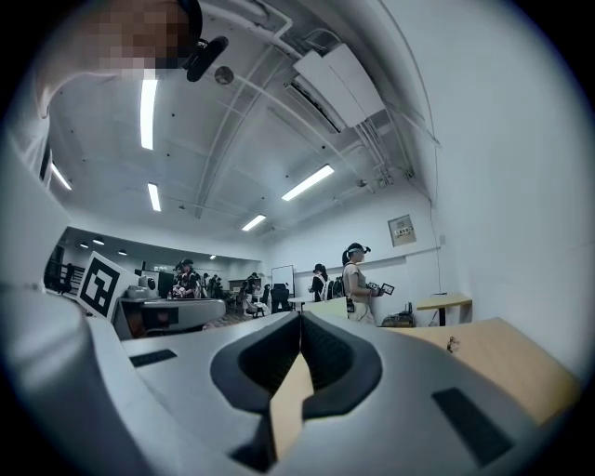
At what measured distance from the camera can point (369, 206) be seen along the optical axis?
3.02 metres

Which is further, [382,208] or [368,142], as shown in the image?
[382,208]

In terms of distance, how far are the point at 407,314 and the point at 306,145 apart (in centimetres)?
362.8

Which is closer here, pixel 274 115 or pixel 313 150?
pixel 274 115

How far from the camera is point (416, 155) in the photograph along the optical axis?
170.8cm

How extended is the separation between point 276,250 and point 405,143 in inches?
194.83

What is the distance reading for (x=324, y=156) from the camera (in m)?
2.54

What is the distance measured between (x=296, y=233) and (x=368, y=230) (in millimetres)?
2408

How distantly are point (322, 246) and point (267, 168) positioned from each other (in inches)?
95.48

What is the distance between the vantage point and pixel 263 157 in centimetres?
257.0

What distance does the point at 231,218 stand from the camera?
4.90 m

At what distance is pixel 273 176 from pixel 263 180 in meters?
0.30

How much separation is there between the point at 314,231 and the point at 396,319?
9.803 ft

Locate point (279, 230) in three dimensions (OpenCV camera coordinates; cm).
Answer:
(-77.7, -41.9, 543.8)

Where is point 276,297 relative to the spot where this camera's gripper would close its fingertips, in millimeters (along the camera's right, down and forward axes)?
(-615, 1497, 3572)

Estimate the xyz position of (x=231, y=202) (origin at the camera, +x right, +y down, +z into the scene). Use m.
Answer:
(-2.102, -1.192, 3.992)

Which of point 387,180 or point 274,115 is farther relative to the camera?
point 387,180

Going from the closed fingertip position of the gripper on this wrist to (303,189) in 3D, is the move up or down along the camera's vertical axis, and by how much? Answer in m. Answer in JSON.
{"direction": "up", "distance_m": 1.054}

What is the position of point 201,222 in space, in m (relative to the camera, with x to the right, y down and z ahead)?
(-3.709, -0.689, 4.662)

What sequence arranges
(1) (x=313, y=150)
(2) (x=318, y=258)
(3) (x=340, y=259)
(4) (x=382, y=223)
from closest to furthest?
(1) (x=313, y=150) < (4) (x=382, y=223) < (3) (x=340, y=259) < (2) (x=318, y=258)

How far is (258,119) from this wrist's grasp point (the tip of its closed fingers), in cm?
266.9

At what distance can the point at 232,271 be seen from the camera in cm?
590.1

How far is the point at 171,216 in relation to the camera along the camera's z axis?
4.04 meters

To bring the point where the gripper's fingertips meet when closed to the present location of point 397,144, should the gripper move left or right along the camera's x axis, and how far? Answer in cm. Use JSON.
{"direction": "right", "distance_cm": 177.5}

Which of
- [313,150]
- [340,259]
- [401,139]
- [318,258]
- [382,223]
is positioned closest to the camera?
[401,139]

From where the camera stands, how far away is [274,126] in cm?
195.7

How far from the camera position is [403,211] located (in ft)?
8.02
